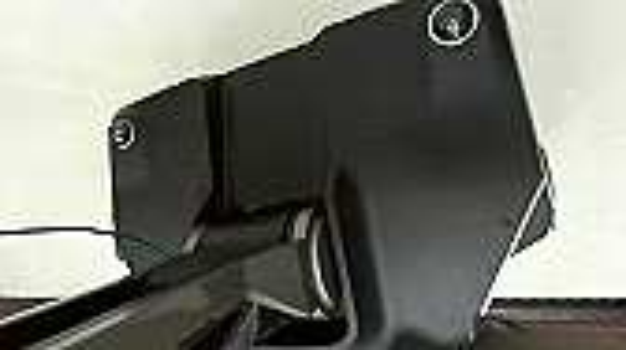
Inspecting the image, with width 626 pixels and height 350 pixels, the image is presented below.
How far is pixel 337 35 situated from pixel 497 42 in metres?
0.188

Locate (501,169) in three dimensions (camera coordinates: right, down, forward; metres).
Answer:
(0.205, -0.006, 0.367)

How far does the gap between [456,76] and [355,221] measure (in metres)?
0.205

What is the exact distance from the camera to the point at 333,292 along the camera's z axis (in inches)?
14.07

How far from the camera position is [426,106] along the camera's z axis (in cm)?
39.6

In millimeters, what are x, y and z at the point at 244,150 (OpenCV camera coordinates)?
(-107, -37, 527)

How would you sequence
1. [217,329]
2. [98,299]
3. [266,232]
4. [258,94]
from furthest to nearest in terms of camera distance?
[258,94], [266,232], [98,299], [217,329]

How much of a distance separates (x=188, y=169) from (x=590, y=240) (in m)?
0.667

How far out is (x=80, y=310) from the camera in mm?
212

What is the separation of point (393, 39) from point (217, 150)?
0.300 metres

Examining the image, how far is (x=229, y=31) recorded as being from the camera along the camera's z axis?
0.815 metres

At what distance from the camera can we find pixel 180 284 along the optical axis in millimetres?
217

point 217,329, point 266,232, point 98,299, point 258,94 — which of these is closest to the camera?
point 217,329

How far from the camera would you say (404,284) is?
386 mm

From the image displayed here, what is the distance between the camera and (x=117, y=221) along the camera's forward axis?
588 mm

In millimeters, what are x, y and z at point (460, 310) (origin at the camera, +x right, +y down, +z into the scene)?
(163, 151, 371)

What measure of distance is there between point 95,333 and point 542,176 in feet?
1.310

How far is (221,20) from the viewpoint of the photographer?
82.1 cm

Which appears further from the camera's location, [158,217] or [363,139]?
[158,217]

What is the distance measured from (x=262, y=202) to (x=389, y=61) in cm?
25.9

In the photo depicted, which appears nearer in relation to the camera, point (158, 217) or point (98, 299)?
point (98, 299)

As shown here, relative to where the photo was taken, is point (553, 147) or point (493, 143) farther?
point (553, 147)

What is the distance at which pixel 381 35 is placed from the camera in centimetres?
41.7
